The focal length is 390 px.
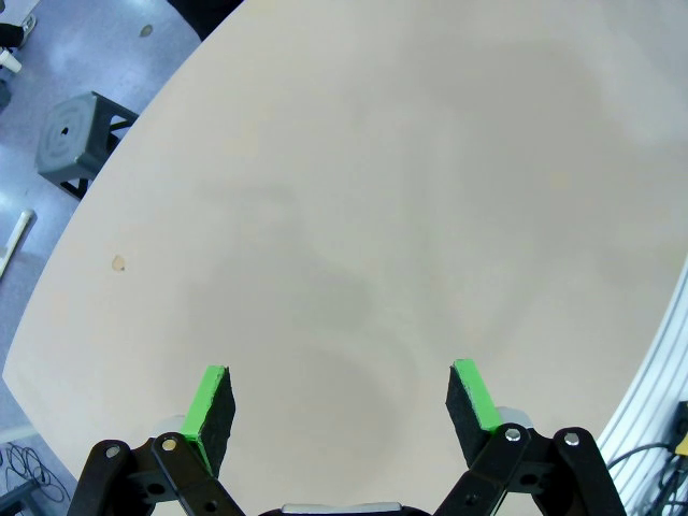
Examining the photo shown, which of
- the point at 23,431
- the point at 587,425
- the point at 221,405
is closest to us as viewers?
the point at 221,405

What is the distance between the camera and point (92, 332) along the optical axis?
0.357 m

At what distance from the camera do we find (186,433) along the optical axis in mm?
98

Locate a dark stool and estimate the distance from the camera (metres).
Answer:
[70, 140], 0.951 metres

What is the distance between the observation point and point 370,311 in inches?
13.11

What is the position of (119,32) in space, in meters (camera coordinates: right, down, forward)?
(-1.101, -1.146, 1.464)

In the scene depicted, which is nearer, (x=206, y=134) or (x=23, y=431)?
(x=206, y=134)

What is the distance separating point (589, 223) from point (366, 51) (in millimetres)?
287

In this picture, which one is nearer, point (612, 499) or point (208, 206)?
point (612, 499)

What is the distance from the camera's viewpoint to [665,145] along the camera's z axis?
32.4 cm

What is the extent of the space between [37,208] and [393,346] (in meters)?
1.801

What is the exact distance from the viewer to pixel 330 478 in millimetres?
315

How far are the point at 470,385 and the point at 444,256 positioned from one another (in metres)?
0.226

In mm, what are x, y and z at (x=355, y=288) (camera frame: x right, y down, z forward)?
(11, 21, 337)

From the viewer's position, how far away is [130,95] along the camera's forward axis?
4.558 feet

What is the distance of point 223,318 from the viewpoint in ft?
1.131

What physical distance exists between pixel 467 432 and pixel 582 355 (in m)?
0.271

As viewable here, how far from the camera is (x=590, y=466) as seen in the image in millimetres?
76
